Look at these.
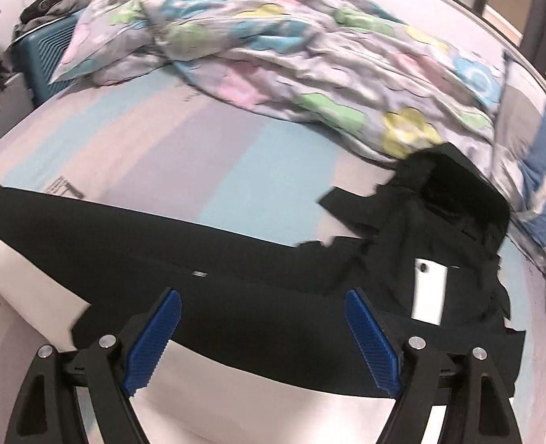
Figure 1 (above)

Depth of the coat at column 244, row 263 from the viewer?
about 26 cm
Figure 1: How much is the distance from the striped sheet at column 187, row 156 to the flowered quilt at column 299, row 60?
about 27 cm
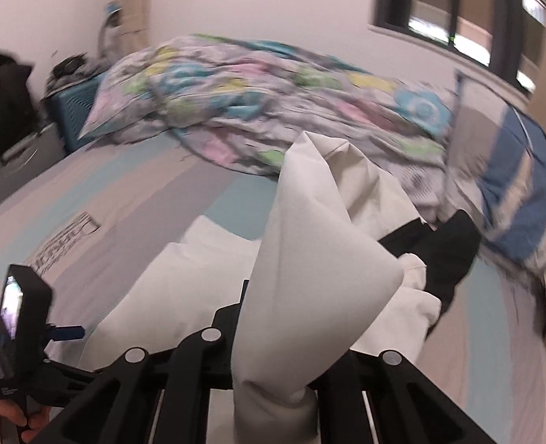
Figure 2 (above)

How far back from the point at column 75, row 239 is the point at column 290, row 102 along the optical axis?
about 17 cm
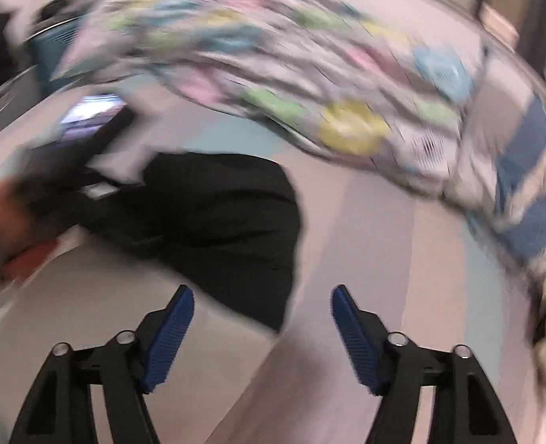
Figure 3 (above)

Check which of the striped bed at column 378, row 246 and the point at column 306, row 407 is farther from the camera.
the striped bed at column 378, row 246
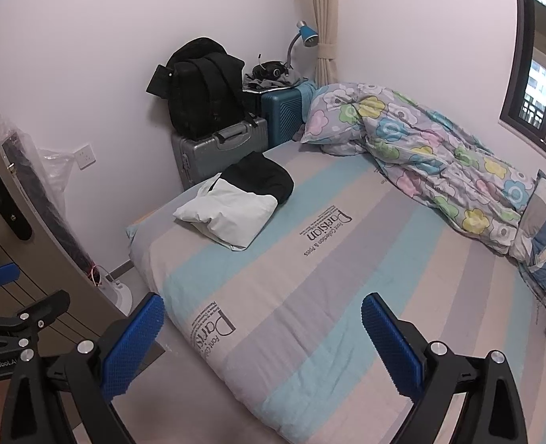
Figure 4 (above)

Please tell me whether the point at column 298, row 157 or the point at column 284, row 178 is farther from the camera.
the point at column 298, row 157
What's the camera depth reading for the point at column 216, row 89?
about 92 cm
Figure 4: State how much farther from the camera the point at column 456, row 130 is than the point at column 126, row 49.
about 18 cm
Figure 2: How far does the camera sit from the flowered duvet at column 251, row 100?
about 54 cm
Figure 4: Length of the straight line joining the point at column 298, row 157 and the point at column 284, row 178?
about 34 cm
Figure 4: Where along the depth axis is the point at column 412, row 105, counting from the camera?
about 94 cm
